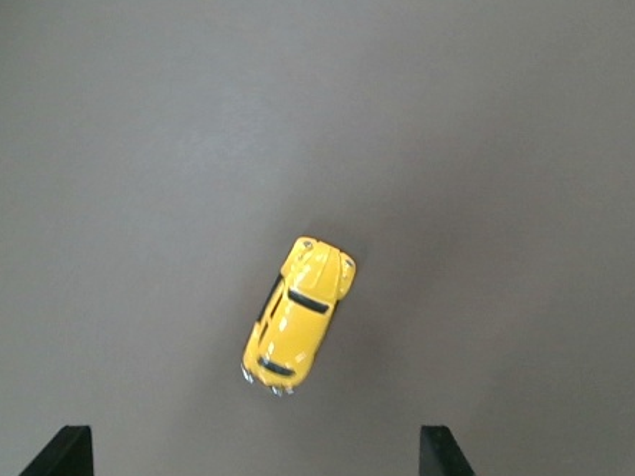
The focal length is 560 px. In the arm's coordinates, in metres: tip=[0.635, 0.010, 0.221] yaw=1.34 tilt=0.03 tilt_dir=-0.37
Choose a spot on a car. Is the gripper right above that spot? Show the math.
Car: at (314, 277)
Going straight down, the gripper lands at: (279, 277)
Gap right in the image ~ 0.023 m
Gap up in the image ~ 0.002 m
Image right, in the arm's axes = (cos(yaw), sin(yaw)) = (cos(1.34), sin(1.34)) = (0.229, 0.973)
Image up, in the arm's axes = (-sin(yaw), cos(yaw)) = (-0.973, 0.229)
Move = gap right * image right + gap up * image up = 0.023 * (0.229, 0.973) + 0.002 * (-0.973, 0.229) = (0.003, 0.023) m
New position = tip + move = (0.635, 0.010) + (0.003, 0.023) = (0.638, 0.033) m
Distance to move = sqrt(0.003**2 + 0.023**2) = 0.023 m
Lined up (within 0.02 m)? 0.023 >= 0.02, so no
